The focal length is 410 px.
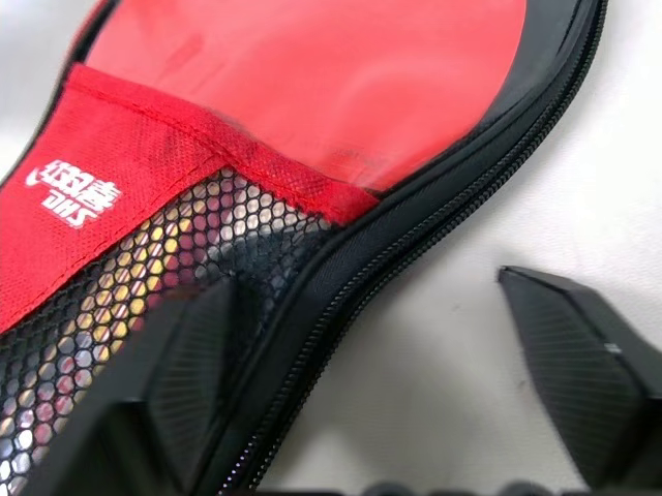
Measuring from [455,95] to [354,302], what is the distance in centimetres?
6.8

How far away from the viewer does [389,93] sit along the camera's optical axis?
0.387ft

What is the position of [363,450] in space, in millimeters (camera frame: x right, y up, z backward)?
(9, -50, -100)

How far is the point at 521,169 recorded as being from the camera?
113 mm

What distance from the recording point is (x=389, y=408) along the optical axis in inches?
4.02

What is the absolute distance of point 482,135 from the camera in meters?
0.107

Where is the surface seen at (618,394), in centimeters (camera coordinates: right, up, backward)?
(4.7, -2.4, -6.5)

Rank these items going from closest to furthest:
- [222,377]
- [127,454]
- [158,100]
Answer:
[127,454] < [222,377] < [158,100]

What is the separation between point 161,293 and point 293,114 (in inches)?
2.40

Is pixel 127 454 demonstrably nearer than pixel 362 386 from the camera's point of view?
Yes

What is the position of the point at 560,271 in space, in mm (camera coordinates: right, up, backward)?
(61, -6, -105)

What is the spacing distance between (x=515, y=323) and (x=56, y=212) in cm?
13.4

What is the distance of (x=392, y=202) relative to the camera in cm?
9.7

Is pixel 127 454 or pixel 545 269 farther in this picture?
pixel 545 269

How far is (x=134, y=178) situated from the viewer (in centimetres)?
12.2

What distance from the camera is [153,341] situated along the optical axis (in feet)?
0.225

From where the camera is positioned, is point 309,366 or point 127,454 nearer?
point 127,454

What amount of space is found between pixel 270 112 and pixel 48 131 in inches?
3.56

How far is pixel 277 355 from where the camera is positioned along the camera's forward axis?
0.090m

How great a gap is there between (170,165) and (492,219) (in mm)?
94

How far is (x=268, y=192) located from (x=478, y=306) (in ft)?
0.205

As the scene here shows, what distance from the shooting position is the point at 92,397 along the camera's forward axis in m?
0.061

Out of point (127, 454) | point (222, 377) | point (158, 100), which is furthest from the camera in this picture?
point (158, 100)
